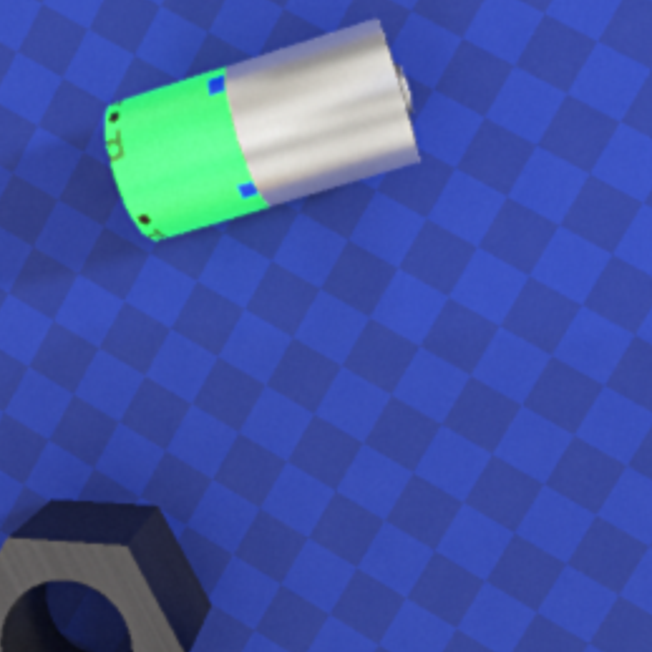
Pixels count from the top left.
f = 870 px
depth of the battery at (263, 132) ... 139 millimeters
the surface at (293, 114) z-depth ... 138 millimeters
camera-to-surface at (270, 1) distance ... 161 millimeters
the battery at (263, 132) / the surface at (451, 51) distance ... 44 millimeters
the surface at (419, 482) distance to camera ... 172 millimeters
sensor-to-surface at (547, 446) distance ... 169 millimeters
